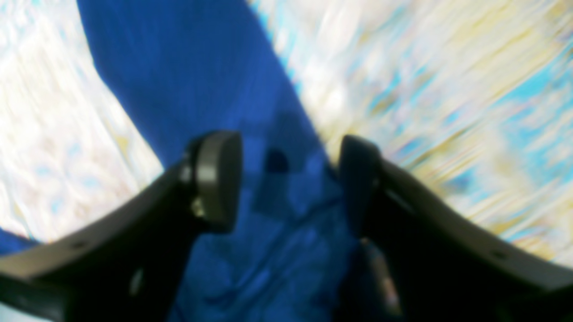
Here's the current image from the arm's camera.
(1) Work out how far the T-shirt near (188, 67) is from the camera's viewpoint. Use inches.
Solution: Approximately 7.5 in.
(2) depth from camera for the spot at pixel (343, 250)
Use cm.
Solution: Roughly 18.9 cm from the viewpoint.
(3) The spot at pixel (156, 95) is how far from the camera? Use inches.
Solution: Its depth is about 7.5 in.
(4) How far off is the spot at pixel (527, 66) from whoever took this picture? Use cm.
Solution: 18.7 cm.
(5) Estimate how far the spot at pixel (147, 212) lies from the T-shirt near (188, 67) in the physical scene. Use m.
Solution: Roughly 0.156 m in a straight line.
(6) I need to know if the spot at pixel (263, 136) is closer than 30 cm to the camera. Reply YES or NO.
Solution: YES.
